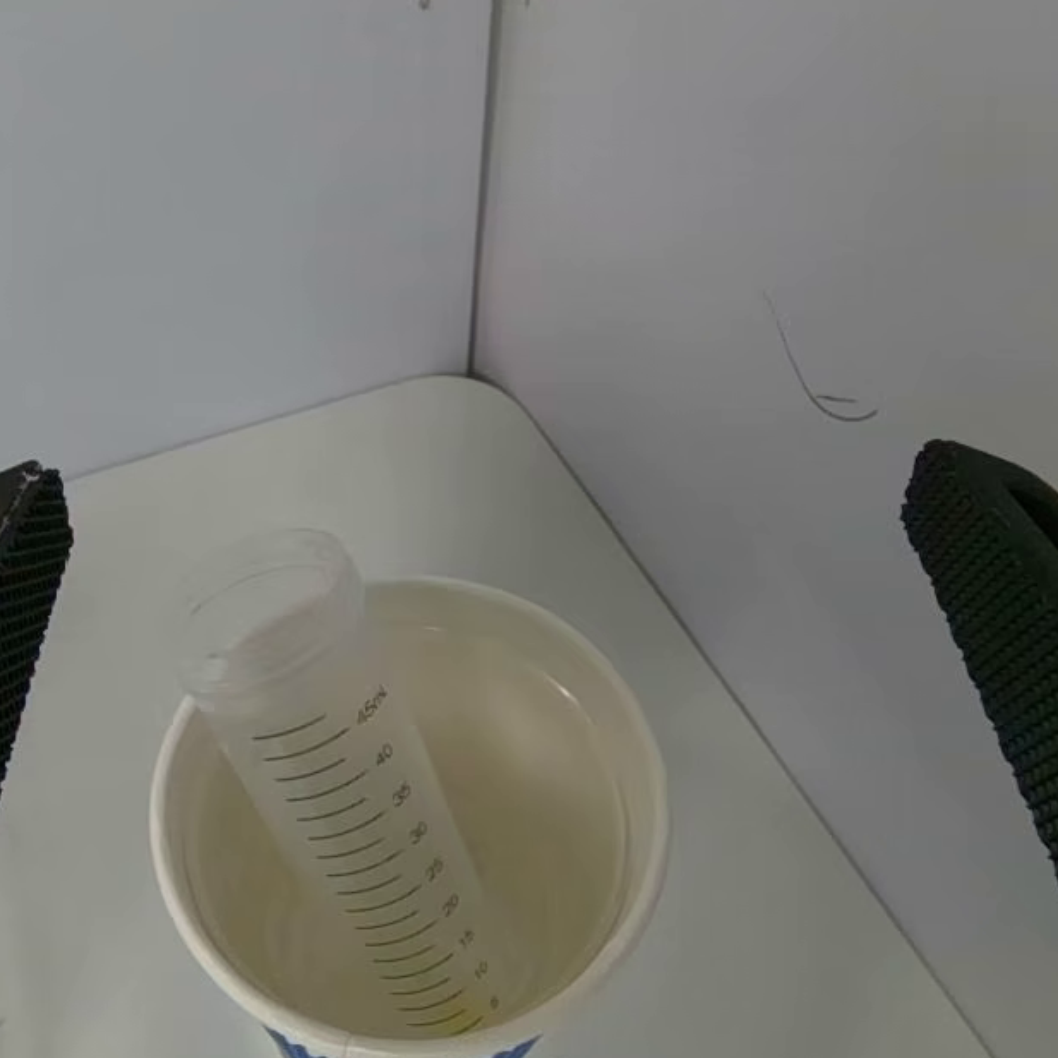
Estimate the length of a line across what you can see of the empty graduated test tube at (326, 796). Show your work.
Real size ≈ 2.8 cm
Edges: (263, 821), (428, 756)
Size in pixels = sqrt((428 - 263)^2 + (821 - 756)^2) = 177 px
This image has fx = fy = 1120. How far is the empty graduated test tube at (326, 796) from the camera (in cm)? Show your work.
Distance = focal length * real size / size in pixels = 1120 * 2.8 / 177 = 17.7 cm
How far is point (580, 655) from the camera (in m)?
0.184
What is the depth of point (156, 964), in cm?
24.1
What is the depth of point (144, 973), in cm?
24.0
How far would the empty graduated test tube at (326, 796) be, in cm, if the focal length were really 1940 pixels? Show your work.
Distance = focal length * real size / size in pixels = 1940 * 2.8 / 177 = 30.7 cm
